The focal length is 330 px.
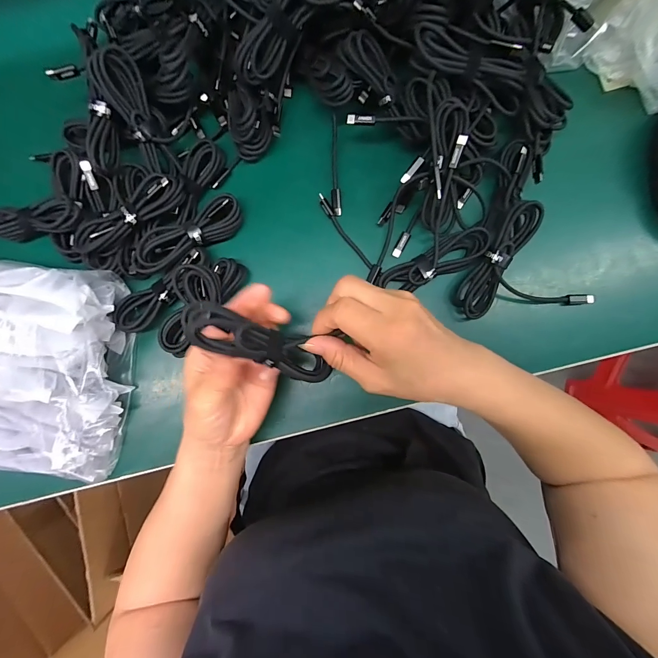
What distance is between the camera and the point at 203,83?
0.34 meters

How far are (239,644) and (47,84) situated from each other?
30.25 inches

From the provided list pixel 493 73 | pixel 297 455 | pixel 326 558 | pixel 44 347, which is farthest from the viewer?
pixel 297 455

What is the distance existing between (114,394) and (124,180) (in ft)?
0.71

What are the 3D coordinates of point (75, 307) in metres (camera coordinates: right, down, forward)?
(-0.214, -0.018, 0.280)

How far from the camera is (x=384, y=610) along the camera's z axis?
20.0 centimetres

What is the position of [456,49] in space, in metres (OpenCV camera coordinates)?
(0.107, -0.235, 0.279)

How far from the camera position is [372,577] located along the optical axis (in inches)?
8.55

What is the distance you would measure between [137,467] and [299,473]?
0.17m

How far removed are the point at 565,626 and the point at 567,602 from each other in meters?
0.02

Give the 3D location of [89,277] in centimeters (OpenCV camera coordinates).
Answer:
(-21.5, -4.6, 29.8)

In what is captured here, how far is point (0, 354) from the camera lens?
280 mm

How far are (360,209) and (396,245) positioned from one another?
0.175 ft

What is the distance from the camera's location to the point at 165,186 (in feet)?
1.02

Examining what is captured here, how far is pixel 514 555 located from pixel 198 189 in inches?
16.00

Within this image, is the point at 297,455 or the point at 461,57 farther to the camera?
the point at 297,455

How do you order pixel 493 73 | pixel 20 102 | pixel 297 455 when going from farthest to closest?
pixel 20 102 → pixel 297 455 → pixel 493 73

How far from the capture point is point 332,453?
391 mm

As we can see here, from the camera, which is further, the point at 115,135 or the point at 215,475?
the point at 115,135

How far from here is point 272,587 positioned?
9.01 inches

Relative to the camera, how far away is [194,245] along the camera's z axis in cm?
33.0

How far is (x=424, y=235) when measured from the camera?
347mm

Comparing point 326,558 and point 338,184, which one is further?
point 338,184
